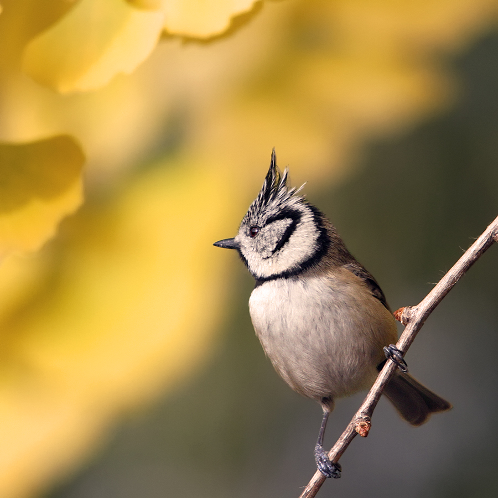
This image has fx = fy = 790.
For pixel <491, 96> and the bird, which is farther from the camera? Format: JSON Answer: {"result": "pixel <491, 96>"}
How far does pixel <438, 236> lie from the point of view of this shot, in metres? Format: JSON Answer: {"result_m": 0.348}
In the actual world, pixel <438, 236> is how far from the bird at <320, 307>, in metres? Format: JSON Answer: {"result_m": 0.095}
